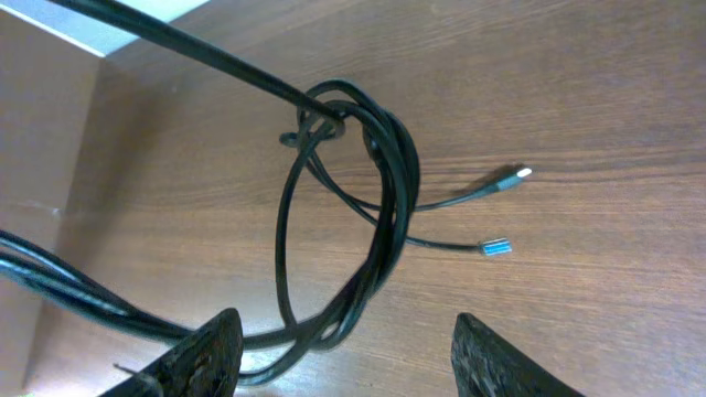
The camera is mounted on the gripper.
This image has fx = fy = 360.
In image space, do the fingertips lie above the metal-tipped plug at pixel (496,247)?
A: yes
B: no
B: no
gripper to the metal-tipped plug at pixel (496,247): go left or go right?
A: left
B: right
B: right
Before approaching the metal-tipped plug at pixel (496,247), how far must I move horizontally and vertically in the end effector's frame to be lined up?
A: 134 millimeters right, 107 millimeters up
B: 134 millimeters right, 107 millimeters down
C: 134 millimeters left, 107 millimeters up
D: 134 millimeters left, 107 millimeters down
B: 134 millimeters right, 107 millimeters down
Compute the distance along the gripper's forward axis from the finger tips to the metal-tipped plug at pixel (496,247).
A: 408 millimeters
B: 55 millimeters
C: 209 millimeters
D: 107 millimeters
C: 209 millimeters
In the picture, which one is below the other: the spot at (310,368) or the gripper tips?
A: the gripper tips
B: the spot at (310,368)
B: the spot at (310,368)
